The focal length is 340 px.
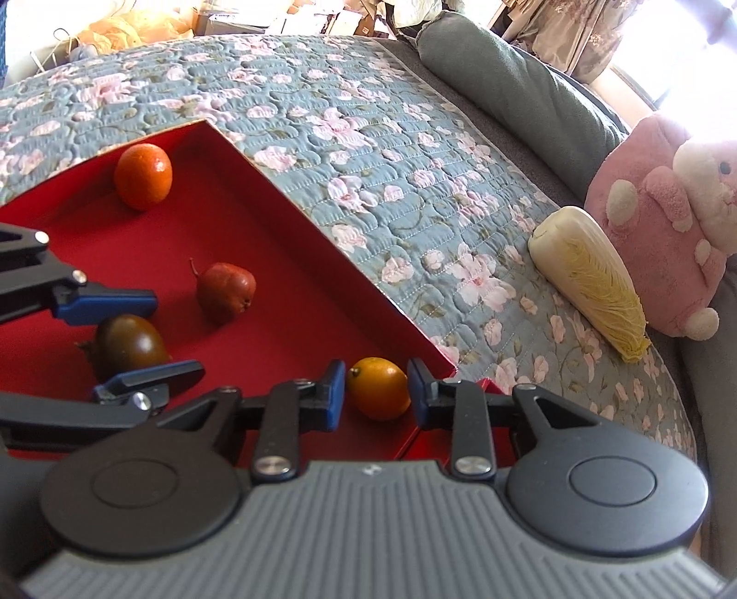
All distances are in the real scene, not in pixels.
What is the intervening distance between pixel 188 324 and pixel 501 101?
0.605 metres

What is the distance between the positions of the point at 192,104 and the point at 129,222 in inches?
6.00

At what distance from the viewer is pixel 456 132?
17.85 inches

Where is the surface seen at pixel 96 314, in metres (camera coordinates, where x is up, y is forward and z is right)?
(-0.013, 0.113, -0.122)

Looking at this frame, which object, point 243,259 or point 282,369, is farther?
point 243,259

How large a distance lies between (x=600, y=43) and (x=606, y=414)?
2.223 meters

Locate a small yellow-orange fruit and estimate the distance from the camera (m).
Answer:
[379, 388], 0.145 m

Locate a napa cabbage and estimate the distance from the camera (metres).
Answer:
(590, 281), 0.306 metres

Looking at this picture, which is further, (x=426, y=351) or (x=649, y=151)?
(x=649, y=151)

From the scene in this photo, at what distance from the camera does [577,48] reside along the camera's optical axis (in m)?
1.395

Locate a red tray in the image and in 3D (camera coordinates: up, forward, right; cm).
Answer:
(286, 258), at (1.6, 21.1, -5.6)

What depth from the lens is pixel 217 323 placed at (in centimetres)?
17.2

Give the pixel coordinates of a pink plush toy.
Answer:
(668, 221)

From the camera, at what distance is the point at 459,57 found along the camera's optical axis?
0.525 meters

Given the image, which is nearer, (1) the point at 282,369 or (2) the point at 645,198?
(1) the point at 282,369

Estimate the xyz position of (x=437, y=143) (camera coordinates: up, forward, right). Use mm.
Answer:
(178, 402, 80)

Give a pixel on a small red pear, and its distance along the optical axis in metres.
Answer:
(226,291), 0.158 metres

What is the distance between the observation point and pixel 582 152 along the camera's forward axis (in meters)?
0.496

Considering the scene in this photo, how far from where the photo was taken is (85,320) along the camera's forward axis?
4.30 inches

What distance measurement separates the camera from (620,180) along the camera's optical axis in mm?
360

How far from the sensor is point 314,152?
292 millimetres

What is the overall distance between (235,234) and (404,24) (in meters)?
1.849

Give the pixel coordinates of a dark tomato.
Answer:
(129, 346)
